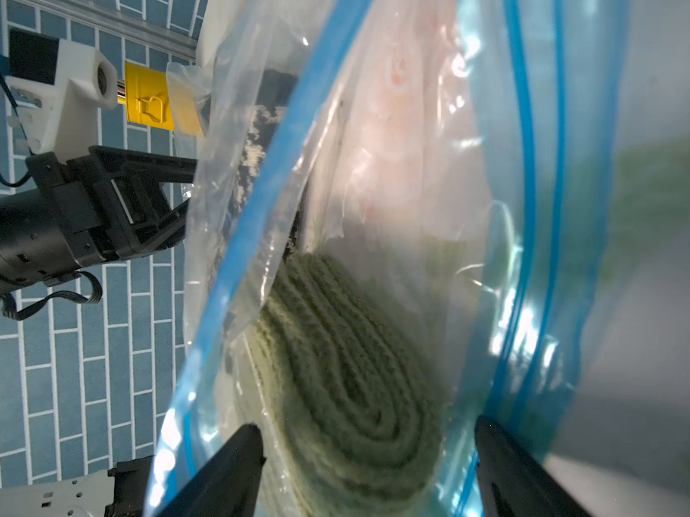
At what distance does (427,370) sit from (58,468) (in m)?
0.881

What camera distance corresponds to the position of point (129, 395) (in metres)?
0.676

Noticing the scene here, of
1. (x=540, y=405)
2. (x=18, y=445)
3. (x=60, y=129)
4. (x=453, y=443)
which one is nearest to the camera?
(x=540, y=405)

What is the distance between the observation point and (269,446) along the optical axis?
0.110 meters

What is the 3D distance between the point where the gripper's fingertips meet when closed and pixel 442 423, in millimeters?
34

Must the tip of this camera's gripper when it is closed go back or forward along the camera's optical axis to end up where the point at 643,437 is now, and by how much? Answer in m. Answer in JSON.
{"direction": "back", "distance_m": 0.032}

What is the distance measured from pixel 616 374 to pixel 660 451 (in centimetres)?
1.6

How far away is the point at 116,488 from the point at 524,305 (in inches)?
21.85

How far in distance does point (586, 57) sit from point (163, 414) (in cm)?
90.6

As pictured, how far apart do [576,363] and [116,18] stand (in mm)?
884

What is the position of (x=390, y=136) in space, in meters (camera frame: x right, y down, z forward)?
(0.020, -0.049, 0.127)

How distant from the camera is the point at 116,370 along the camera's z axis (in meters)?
0.659

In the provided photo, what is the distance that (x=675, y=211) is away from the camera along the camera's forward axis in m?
0.058

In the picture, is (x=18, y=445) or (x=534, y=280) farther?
(x=18, y=445)

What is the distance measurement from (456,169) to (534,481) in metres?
0.085

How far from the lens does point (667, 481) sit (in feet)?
0.192

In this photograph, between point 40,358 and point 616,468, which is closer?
point 616,468

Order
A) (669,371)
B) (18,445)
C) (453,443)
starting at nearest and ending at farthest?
(669,371)
(453,443)
(18,445)

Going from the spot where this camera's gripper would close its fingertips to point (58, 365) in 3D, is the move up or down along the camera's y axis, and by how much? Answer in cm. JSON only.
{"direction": "down", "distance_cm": 14.9}

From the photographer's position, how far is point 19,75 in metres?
0.220

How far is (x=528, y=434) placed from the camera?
82 millimetres

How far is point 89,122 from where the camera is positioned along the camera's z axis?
254 mm

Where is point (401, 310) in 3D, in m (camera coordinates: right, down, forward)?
(0.025, 0.021, 0.126)

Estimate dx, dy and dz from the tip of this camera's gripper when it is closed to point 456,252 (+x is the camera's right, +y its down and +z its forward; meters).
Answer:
(0.035, -0.055, 0.009)

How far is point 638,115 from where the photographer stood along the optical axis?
63 millimetres

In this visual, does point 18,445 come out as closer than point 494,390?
No

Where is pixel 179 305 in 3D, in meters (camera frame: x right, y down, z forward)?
(-0.399, 0.108, 0.719)
